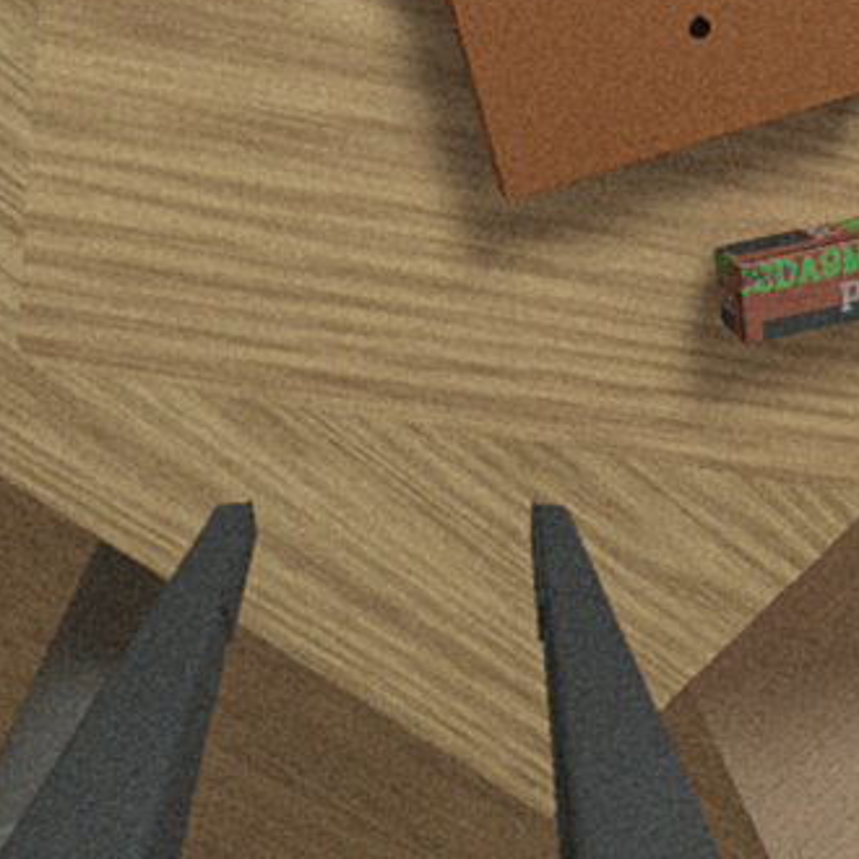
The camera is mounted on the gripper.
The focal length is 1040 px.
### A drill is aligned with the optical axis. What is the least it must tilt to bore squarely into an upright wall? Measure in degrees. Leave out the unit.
67

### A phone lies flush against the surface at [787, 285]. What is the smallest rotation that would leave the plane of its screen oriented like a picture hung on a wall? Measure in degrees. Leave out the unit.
90

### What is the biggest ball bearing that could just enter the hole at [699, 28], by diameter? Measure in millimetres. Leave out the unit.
8

